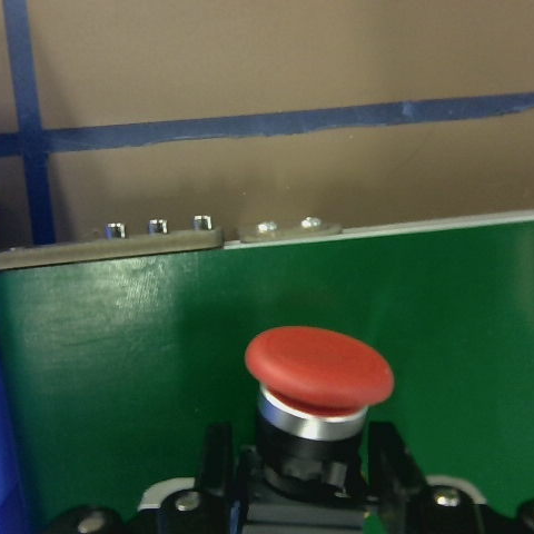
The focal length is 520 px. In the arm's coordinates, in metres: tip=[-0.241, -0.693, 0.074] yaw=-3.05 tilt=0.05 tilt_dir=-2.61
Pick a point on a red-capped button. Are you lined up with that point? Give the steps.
Red-capped button: pixel (320, 372)
Where the gripper would land: (298, 453)
Error right in the picture ≈ 0.004 m
Error up in the picture ≈ 0.031 m
Picture right, in the arm's axes = (cos(yaw), sin(yaw)) = (cos(-3.05), sin(-3.05)) = (-0.996, -0.091)
Picture up, in the arm's axes = (-sin(yaw), cos(yaw)) = (0.091, -0.996)
Move = error right × picture right + error up × picture up = 0.004 × (-0.996, -0.091) + 0.031 × (0.091, -0.996) = (-0.001, -0.031) m
New position = tip + move = (-0.241, -0.693) + (-0.001, -0.031) = (-0.242, -0.724) m
Distance to move = √((-0.001)² + (-0.031)²) = 0.031 m
Lined up (within 0.02 m)? 0.031 ≥ 0.02, so no
